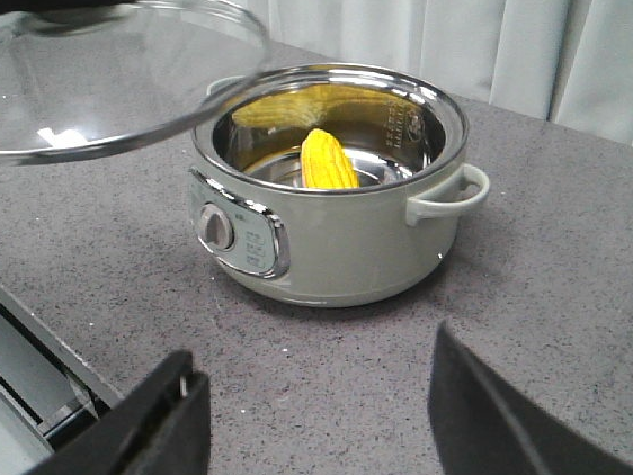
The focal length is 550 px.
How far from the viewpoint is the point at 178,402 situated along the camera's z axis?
95 mm

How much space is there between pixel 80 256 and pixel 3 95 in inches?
10.77

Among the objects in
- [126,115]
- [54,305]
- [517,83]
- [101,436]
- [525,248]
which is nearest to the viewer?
[101,436]

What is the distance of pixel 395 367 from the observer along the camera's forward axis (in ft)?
1.433

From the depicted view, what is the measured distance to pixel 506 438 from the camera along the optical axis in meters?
0.079

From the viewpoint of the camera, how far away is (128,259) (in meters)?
0.539

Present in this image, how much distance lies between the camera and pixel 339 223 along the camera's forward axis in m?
0.404

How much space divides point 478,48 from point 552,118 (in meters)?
0.139

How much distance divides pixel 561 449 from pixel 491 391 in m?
0.016

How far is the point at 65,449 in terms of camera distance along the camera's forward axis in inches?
3.08

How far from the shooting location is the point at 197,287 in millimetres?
508

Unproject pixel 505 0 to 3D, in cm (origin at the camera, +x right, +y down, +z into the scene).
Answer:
(23.9, -30.1, 71.4)

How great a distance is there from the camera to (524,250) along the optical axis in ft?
1.801

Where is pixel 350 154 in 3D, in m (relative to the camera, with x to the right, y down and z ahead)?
(0.036, -0.087, 0.580)

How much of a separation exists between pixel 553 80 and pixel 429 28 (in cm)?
18.6

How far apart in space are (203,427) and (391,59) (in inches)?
33.05

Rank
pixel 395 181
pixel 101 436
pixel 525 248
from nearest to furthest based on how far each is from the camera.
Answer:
pixel 101 436, pixel 395 181, pixel 525 248

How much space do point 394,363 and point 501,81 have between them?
49.3cm

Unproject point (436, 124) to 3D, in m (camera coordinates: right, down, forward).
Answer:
(0.107, -0.101, 0.498)

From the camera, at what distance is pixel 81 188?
0.637 metres

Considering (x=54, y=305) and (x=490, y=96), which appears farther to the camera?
(x=490, y=96)

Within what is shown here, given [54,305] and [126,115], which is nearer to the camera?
[126,115]

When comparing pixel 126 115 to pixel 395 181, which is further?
pixel 395 181
